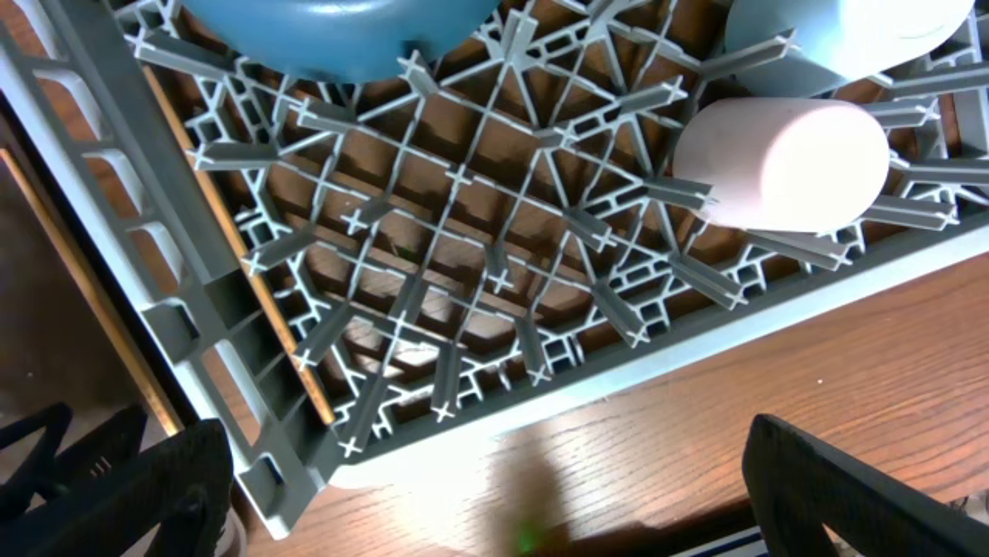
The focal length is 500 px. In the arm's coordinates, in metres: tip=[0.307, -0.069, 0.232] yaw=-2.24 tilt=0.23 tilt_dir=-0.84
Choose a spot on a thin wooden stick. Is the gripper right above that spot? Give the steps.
Thin wooden stick: pixel (207, 184)
Spot straight below the gripper: (477, 257)
Error right in the image: about -0.159 m
Error up in the image: about 0.048 m
Image right, in the arm's axes = (cos(yaw), sin(yaw)) = (cos(-2.24), sin(-2.24)) = (-0.620, -0.784)
Image up, in the arm's axes = (-sin(yaw), cos(yaw)) = (0.784, -0.620)
Move = error right * image right + error up * image up = -0.159 * (-0.620, -0.784) + 0.048 * (0.784, -0.620) = (0.136, 0.095) m
Target = tip + move = (0.307, -0.069) + (0.136, 0.095) = (0.443, 0.026) m
Length of the move = sqrt(0.136^2 + 0.095^2) = 0.166 m
Lined up (within 0.02 m)? 0.166 >= 0.02, so no
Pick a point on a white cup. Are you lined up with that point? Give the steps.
White cup: pixel (788, 155)
Spot straight below the gripper: (477, 257)
Error right in the image: about 0.135 m
Error up in the image: about 0.062 m
Image right, in the arm's axes = (cos(yaw), sin(yaw)) = (cos(-2.24), sin(-2.24)) = (-0.620, -0.784)
Image up, in the arm's axes = (-sin(yaw), cos(yaw)) = (0.784, -0.620)
Move = error right * image right + error up * image up = 0.135 * (-0.620, -0.784) + 0.062 * (0.784, -0.620) = (-0.035, -0.144) m
Target = tip + move = (0.307, -0.069) + (-0.035, -0.144) = (0.272, -0.213) m
Length of the move = sqrt((-0.035)^2 + (-0.144)^2) = 0.148 m
Lined up (within 0.02 m)? 0.148 >= 0.02, so no
